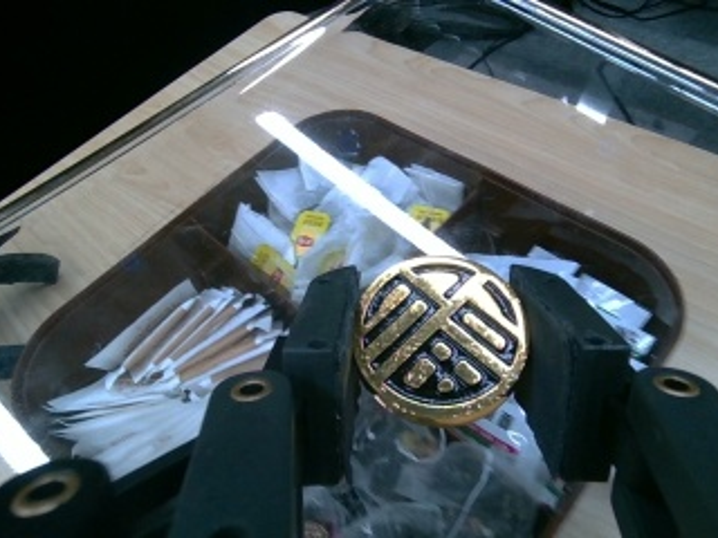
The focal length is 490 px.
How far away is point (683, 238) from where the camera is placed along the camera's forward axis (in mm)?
292

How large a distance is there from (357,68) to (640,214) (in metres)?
0.283

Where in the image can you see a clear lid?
[196,214]

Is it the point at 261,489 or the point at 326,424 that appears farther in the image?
the point at 326,424

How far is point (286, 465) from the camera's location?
0.182 ft

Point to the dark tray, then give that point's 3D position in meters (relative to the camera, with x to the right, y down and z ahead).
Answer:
(649, 270), at (0.138, 0.001, 0.222)

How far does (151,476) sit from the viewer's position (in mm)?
65

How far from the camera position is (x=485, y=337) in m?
0.089

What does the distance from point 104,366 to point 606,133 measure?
370 millimetres

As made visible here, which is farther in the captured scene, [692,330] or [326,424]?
[692,330]

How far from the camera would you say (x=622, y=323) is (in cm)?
22.8

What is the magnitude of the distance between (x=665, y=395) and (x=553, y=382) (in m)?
0.018

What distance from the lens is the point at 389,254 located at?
26.6 cm

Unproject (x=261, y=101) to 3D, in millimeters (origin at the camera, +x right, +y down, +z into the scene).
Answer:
(-89, -154, 454)

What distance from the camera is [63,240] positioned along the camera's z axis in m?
0.398

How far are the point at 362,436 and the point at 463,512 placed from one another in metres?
0.051

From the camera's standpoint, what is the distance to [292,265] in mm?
285

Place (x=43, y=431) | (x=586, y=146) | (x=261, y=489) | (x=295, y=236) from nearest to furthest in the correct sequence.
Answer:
(x=261, y=489), (x=43, y=431), (x=295, y=236), (x=586, y=146)

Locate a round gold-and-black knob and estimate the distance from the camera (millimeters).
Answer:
(438, 341), 90 millimeters

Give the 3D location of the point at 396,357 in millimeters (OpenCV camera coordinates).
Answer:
(7, 16, 90)
